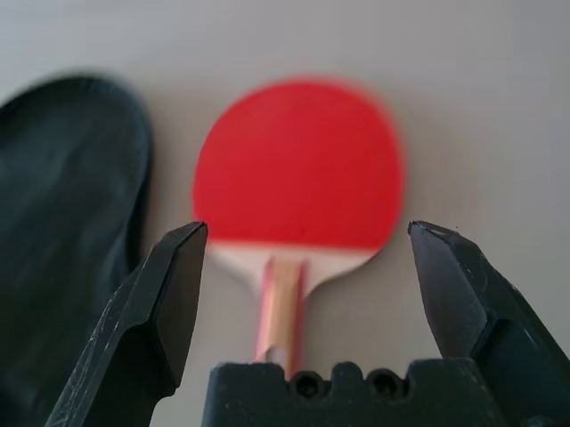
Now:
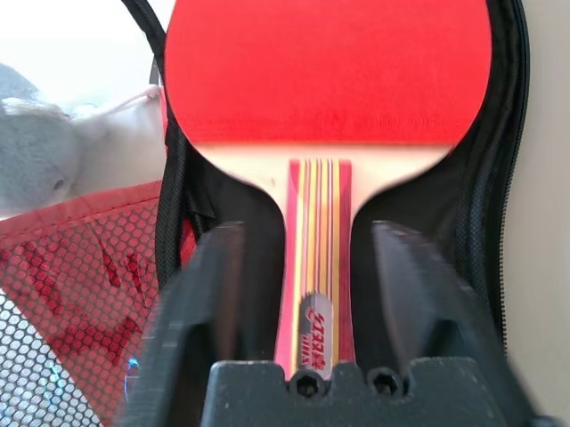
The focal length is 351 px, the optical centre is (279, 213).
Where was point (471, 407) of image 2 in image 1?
on the gripper
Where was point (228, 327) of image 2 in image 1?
on the gripper
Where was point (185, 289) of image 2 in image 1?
on the gripper
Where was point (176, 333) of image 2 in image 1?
on the gripper
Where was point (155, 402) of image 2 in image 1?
on the gripper
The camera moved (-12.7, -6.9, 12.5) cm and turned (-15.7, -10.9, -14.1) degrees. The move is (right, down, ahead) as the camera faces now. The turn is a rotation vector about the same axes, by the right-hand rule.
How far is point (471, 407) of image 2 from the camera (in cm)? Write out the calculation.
In image 1: it moves with the camera, so can't triangulate
Depth by eye ≈ 5.5 cm
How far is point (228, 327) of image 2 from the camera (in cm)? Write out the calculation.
In image 1: it moves with the camera, so can't triangulate
Depth by eye ≈ 8.9 cm
